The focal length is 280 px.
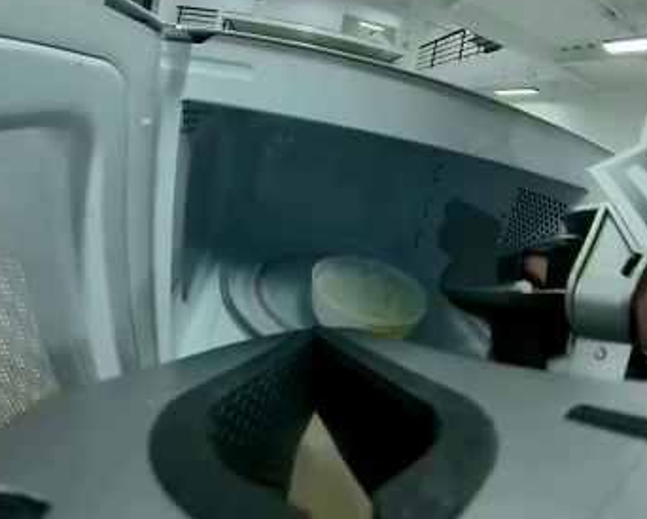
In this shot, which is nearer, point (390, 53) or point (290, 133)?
point (290, 133)

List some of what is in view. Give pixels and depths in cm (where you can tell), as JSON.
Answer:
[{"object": "cream bowl", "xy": [369, 294]}, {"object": "round turntable", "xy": [250, 294], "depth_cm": 29.2}]

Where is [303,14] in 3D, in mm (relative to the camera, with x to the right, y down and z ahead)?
(-311, -4055, 3631)

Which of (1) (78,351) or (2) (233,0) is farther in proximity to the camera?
(2) (233,0)

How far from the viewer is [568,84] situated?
3.57m

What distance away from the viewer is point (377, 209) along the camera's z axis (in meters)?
0.44

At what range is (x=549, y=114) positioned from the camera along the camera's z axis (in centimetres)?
412.8

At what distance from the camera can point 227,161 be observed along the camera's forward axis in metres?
0.35

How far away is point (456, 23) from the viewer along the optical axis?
2.60 meters

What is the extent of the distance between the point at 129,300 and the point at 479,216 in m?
0.34

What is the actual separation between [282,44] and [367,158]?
30.5cm

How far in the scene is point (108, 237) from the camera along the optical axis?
0.10 metres

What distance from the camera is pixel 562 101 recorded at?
377.0cm

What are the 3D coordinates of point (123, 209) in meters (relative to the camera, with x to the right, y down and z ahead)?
(-0.084, -0.018, 0.104)

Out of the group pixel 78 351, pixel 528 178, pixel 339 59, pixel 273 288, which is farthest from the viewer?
pixel 273 288

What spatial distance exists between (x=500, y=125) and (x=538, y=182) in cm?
12.3

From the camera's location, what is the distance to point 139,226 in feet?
0.40

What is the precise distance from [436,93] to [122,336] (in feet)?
0.67
